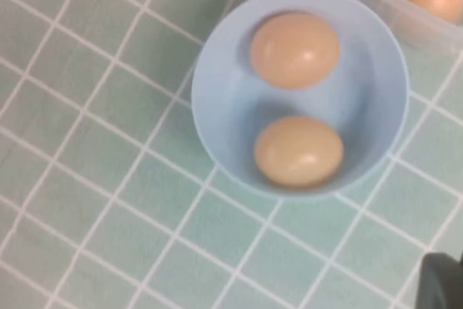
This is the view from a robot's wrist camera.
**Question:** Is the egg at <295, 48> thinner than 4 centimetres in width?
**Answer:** nope

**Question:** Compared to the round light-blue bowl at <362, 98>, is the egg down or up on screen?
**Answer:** up

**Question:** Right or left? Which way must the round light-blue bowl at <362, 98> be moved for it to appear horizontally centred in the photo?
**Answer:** left

